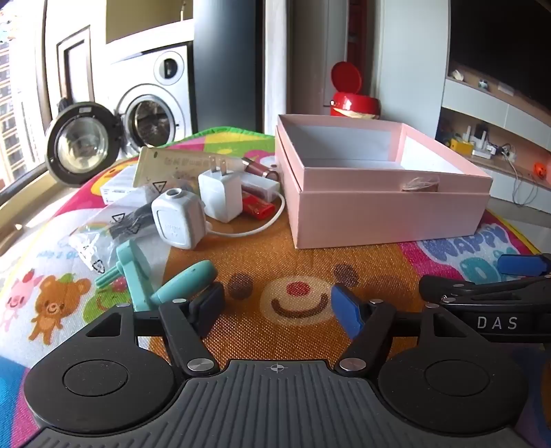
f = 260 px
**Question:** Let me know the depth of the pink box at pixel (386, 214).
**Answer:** Maybe 19.3 cm.

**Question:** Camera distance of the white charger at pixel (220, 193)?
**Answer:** It's about 21.7 cm away.

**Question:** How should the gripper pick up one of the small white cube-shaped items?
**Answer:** Grip it gently by two opposite flat sides and lift slowly so that nearby cables don't snag.

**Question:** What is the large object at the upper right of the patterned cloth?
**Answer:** It is a pink, open-topped rectangular box.

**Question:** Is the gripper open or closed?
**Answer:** The gripper is open, with a clear gap between its black fingers.

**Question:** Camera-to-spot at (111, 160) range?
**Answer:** Around 128.9 cm.

